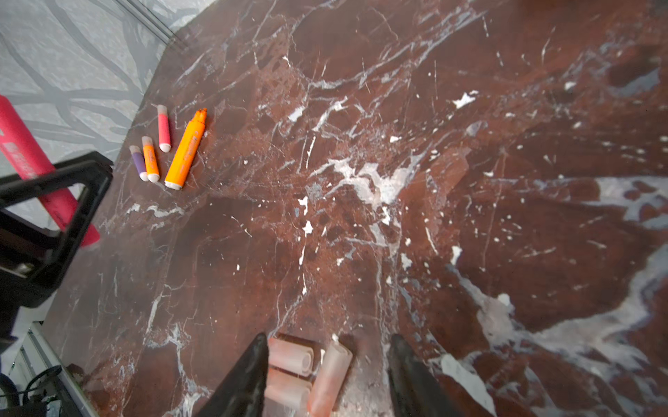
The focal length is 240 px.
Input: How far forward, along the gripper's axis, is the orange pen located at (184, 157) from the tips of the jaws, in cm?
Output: Roughly 26.9 cm.
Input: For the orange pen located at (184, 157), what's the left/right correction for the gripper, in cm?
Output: That's 19.5 cm to the left.
